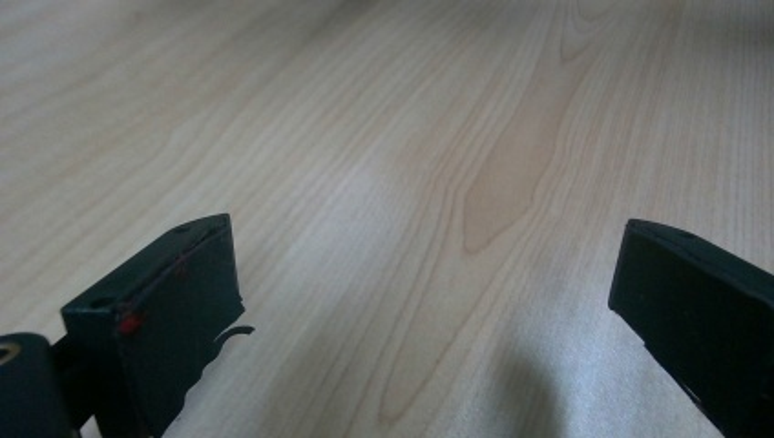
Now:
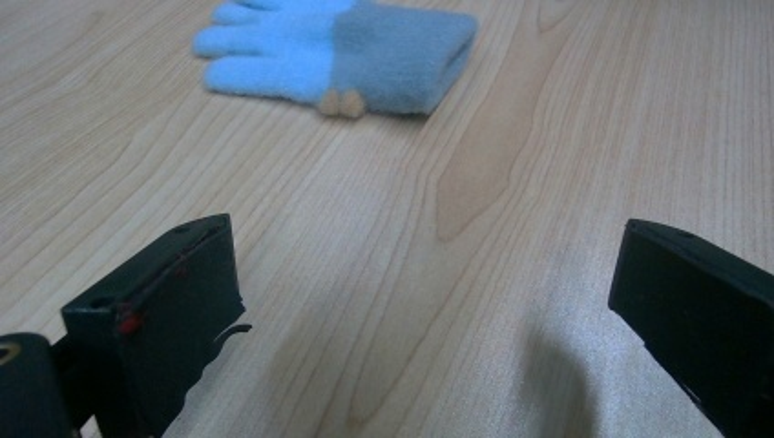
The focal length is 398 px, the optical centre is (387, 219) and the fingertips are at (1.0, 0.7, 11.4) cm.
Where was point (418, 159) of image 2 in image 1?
[447, 174]
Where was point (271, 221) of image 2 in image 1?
[305, 223]
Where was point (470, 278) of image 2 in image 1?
[495, 289]
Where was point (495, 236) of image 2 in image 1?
[519, 251]
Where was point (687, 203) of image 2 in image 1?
[700, 231]
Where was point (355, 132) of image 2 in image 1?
[386, 144]
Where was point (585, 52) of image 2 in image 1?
[605, 82]
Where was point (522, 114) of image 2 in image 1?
[546, 137]
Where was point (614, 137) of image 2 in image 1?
[632, 165]
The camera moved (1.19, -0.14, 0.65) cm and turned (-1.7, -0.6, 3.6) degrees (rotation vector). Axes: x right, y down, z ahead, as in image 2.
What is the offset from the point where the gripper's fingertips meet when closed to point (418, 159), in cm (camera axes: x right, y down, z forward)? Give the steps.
In image 1: (447, 174)
Lens distortion: small
Without the rotation = (447, 174) rotated by (1.7, 0.6, -3.6) degrees = (448, 158)
Disparity in x = 448 - 418 = 30 px
Pixels from centre = 448 - 387 = 61 px
Depth = (focal length * move right - pixels from centre * move ahead) / disparity = (398 * 1.19 - 61 * 0.65) / 30 = (473.62 - 39.65) / 30 = 433.97 / 30 = 14.5 cm
Right of the camera = (x - centre x) * depth / focal length = (418 - 387) * 14.5 / 398 = 1.1 cm
Down from the camera = (y - centre y) * depth / focal length = (159 - 219) * 14.5 / 398 = -2.2 cm
From the fingertips = (right, down, depth) - fingertips = (1.1, -2.2, 14.5) - (1.0, 0.7, 11.4) = (0.1, -2.9, 3.1) cm
Between the fingers? no
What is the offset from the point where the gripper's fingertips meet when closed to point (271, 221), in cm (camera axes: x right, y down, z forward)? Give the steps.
In image 1: (305, 223)
Lens distortion: small
Without the rotation = (305, 223) rotated by (1.7, 0.6, -3.6) degrees = (309, 216)
Disparity in x = 309 - 271 = 38 px
Pixels from centre = 309 - 387 = -78 px
Depth = (focal length * move right - pixels from centre * move ahead) / disparity = (398 * 1.19 - (-78) * 0.65) / 38 = (473.62 - (-50.7)) / 38 = 524.32 / 38 = 13.8 cm
Right of the camera = (x - centre x) * depth / focal length = (271 - 387) * 13.8 / 398 = -4.0 cm
Down from the camera = (y - centre y) * depth / focal length = (221 - 219) * 13.8 / 398 = 0.1 cm
From the fingertips = (right, down, depth) - fingertips = (-4.0, 0.1, 13.8) - (1.0, 0.7, 11.4) = (-5.0, -0.6, 2.4) cm
Between the fingers? no
